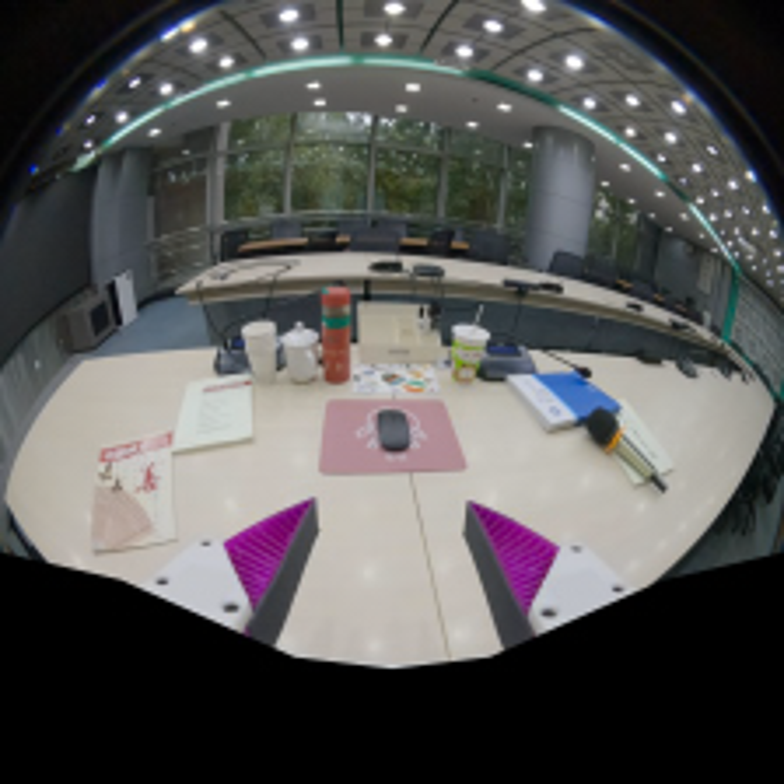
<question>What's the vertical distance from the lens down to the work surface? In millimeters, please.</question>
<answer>398 mm</answer>
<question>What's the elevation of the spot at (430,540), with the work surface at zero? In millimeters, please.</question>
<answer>0 mm</answer>
